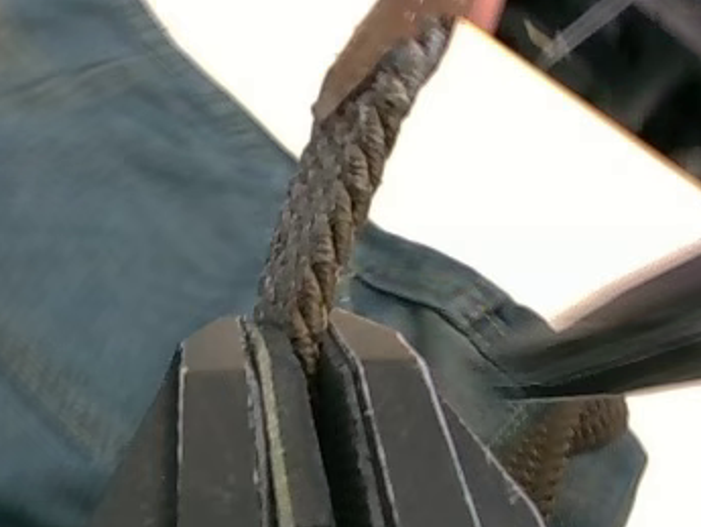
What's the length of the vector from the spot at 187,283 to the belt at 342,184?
Straight line: 0.183 m.
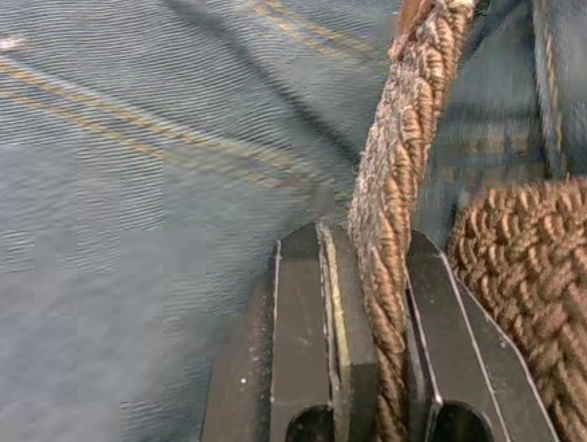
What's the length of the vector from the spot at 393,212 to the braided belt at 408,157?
Straight line: 0.008 m.
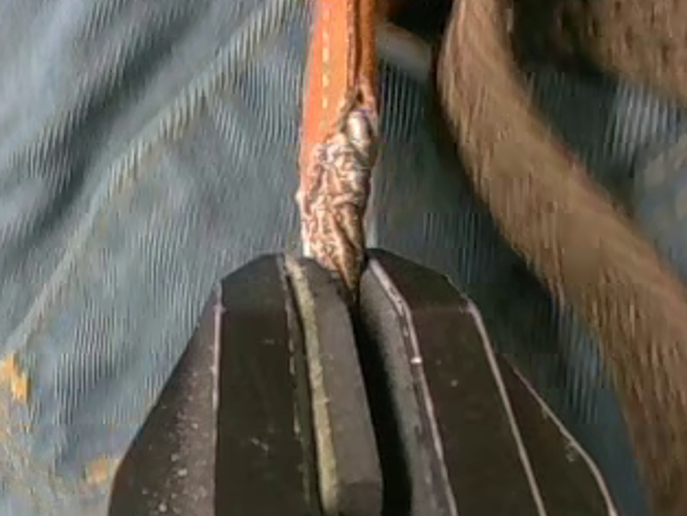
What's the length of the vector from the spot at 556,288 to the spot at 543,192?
Straight line: 0.012 m.
